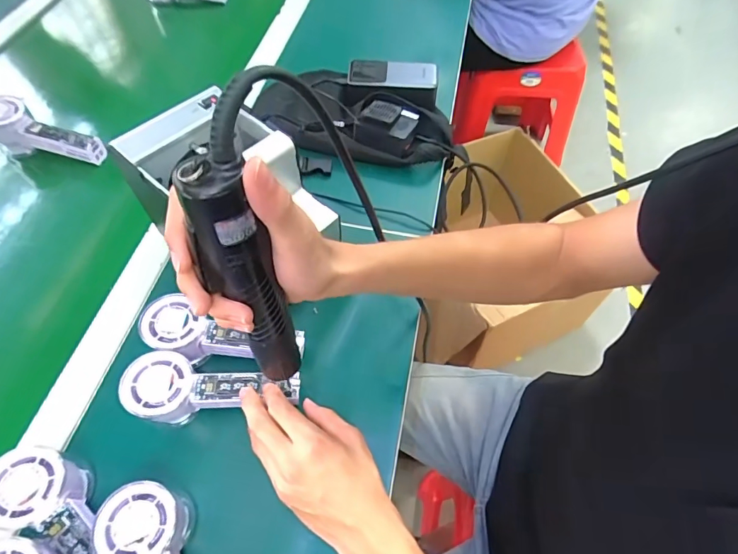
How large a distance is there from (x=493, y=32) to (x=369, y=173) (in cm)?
78.3

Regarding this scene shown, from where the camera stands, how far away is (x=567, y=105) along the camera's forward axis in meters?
1.31

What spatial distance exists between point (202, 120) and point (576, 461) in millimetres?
461

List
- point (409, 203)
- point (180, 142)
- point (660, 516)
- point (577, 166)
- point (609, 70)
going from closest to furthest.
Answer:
1. point (660, 516)
2. point (180, 142)
3. point (409, 203)
4. point (577, 166)
5. point (609, 70)

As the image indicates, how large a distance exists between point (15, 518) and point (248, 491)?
0.568 ft

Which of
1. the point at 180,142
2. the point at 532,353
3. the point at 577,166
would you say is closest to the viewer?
the point at 180,142

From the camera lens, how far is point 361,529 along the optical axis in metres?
0.35

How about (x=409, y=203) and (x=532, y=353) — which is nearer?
(x=409, y=203)

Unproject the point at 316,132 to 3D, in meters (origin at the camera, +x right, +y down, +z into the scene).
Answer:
(-0.073, -0.204, 0.639)

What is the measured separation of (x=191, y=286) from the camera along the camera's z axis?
0.859ft

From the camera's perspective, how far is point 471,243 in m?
0.37

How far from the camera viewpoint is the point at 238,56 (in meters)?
1.54

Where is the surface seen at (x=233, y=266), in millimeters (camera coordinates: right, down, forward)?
(-74, -6, 251)

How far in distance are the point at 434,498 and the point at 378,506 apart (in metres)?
0.69

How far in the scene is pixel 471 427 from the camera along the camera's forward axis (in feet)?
1.97

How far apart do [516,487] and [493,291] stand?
24.4 cm

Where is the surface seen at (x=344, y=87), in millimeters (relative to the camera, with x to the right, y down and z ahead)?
(-34, -277, 659)

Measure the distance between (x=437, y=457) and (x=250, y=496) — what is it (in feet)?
0.95

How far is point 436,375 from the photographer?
2.168 ft

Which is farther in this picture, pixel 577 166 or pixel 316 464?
pixel 577 166

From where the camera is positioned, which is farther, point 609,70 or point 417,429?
point 609,70

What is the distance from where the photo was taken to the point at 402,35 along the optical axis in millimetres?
1194

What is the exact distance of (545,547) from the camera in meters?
0.40
